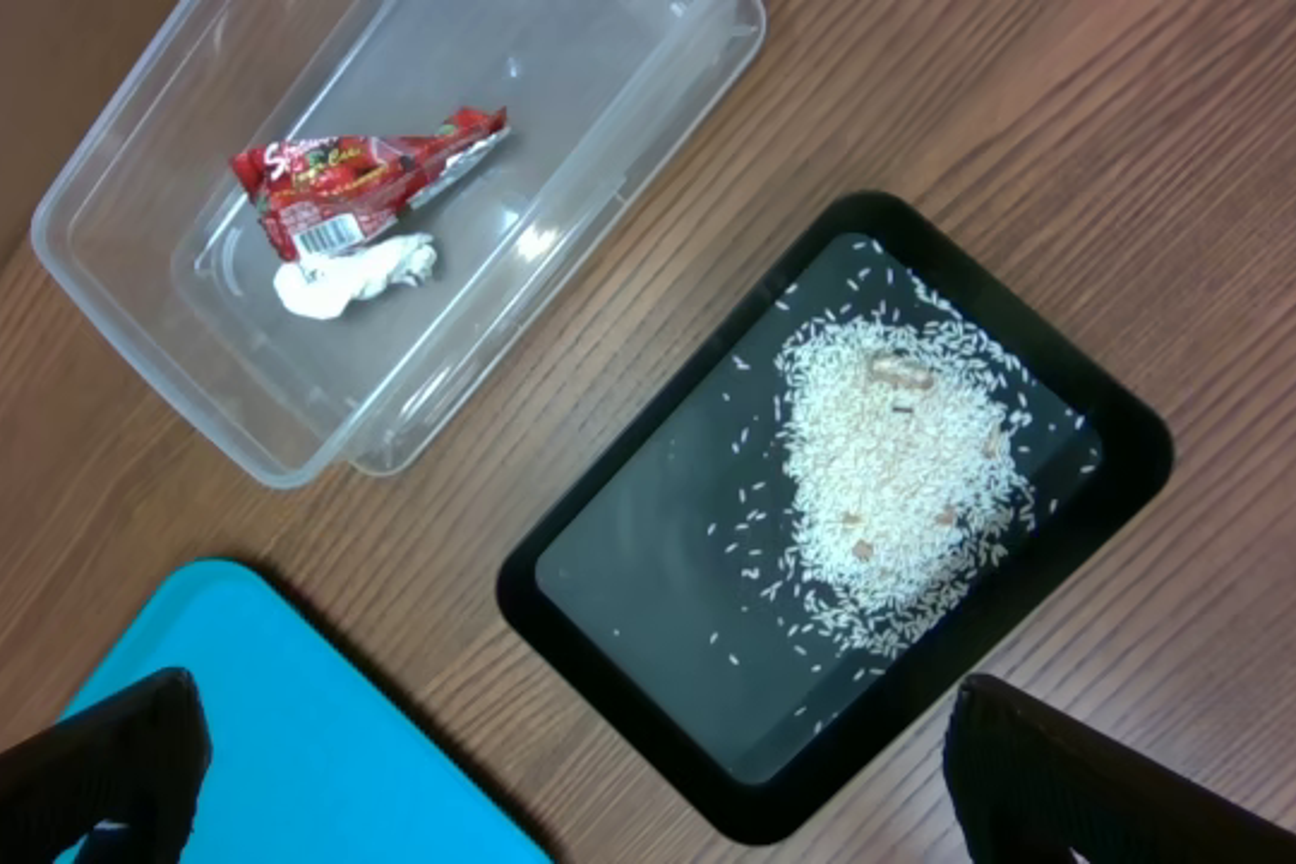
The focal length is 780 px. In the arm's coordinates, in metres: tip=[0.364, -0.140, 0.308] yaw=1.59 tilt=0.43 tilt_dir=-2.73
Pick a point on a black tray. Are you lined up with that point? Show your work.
Black tray: pixel (613, 622)
Going straight down, the gripper lands at: (677, 475)
Error right in the image ≈ -0.034 m
Error up in the image ≈ -0.080 m
Image right, in the arm's axes = (cos(yaw), sin(yaw)) = (cos(1.59), sin(1.59)) = (-0.019, 1.000)
Image up, in the arm's axes = (-sin(yaw), cos(yaw)) = (-1.000, -0.019)
Move = error right × image right + error up × image up = -0.034 × (-0.019, 1.000) + (-0.080) × (-1.000, -0.019) = (0.081, -0.032) m
New position = tip + move = (0.364, -0.140) + (0.081, -0.032) = (0.445, -0.172) m
Length of the move = √(0.081² + (-0.032)²) = 0.087 m
Lined up (within 0.02 m)? 0.087 ≥ 0.02, so no
